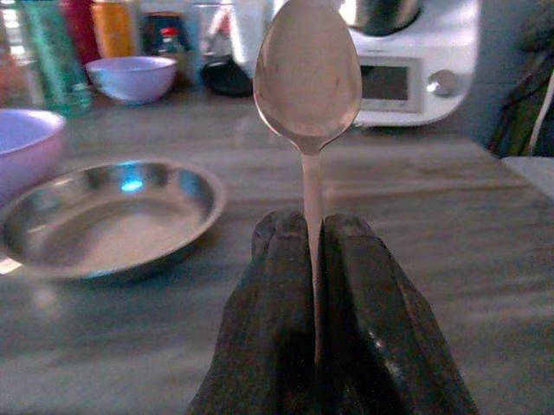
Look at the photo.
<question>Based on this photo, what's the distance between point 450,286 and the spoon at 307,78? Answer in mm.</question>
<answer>Around 183 mm</answer>
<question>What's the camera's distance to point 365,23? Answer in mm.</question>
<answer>Around 503 mm</answer>
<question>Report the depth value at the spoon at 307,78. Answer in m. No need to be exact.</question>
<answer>Around 0.13 m</answer>
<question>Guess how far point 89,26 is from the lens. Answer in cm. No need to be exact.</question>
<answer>Around 64 cm</answer>
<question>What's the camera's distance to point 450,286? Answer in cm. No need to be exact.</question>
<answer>Around 24 cm</answer>
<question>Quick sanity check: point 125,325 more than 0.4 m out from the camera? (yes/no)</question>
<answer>No</answer>
